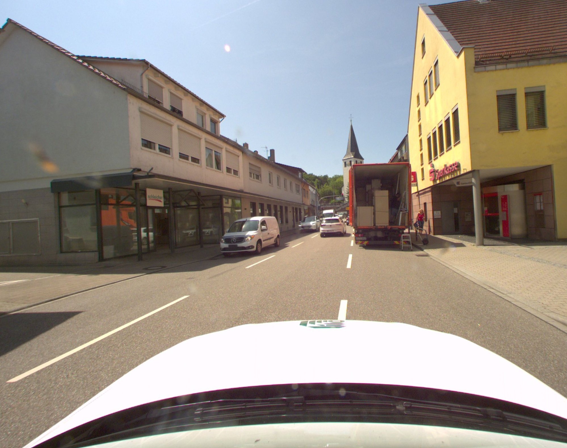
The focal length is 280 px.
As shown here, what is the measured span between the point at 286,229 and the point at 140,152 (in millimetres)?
21194

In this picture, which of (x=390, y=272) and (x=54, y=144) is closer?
(x=390, y=272)

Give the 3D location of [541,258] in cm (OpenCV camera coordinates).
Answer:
(743, 99, 706)

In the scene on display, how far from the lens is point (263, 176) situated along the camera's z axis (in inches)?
1030

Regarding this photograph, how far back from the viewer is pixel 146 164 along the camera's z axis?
12.7 m

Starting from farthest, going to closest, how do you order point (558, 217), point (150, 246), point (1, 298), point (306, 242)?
point (306, 242)
point (150, 246)
point (558, 217)
point (1, 298)

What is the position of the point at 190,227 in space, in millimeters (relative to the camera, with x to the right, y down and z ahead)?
(-6043, 178, 19342)

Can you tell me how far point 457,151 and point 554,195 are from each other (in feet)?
13.3

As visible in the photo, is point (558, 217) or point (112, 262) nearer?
point (558, 217)

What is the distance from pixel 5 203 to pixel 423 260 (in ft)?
59.2

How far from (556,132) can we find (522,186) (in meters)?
2.69

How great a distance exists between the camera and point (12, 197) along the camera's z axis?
46.0ft

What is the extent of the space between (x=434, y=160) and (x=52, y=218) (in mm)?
19019

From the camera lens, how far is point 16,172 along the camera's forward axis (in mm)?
13849

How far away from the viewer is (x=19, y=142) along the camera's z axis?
45.1 feet

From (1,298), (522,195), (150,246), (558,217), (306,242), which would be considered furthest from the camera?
(306,242)

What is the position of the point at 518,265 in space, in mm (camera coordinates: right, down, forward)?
(6196, 1104, 6543)

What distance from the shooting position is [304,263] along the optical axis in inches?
356

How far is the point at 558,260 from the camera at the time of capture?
21.7ft

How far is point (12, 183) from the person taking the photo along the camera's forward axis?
14.0m

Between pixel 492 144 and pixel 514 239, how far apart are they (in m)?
4.41

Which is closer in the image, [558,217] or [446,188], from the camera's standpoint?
[558,217]

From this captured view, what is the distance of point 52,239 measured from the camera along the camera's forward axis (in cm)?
1333
